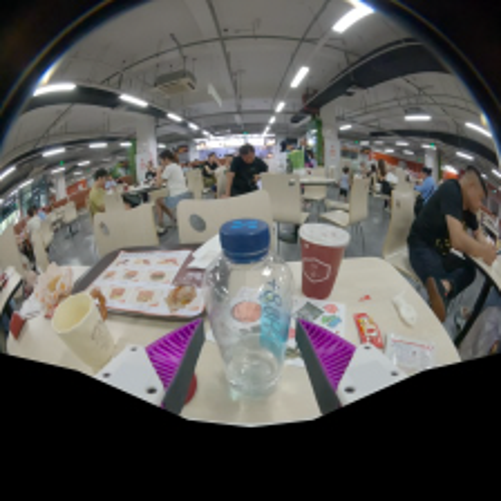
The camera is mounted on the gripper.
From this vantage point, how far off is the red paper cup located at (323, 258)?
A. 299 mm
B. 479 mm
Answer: A
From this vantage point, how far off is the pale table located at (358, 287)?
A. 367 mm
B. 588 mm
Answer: A
